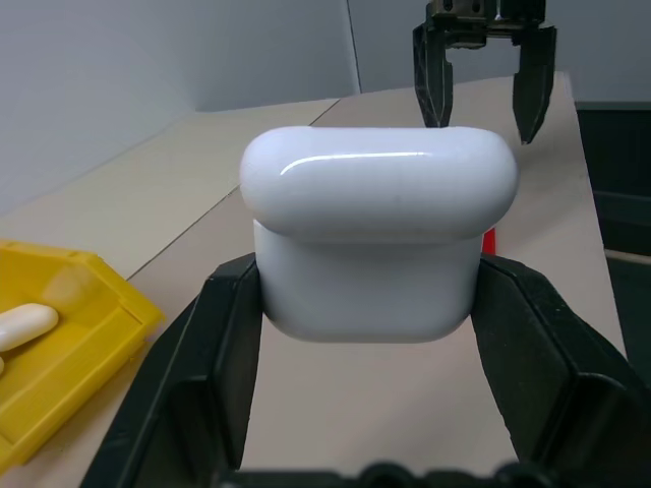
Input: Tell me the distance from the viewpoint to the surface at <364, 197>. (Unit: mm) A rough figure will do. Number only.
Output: 70
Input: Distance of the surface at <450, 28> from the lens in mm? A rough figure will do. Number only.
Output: 262
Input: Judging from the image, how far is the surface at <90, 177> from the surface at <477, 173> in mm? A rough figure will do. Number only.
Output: 773
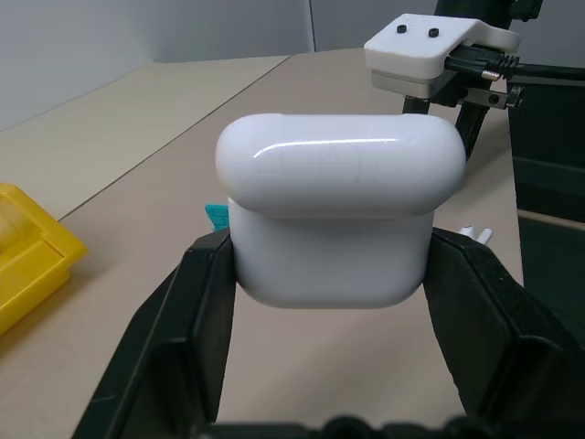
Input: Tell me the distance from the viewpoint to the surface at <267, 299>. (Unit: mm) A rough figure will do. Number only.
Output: 91
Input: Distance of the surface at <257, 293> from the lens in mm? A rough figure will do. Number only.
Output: 92
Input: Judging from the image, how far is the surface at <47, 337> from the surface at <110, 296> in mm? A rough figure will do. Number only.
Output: 41
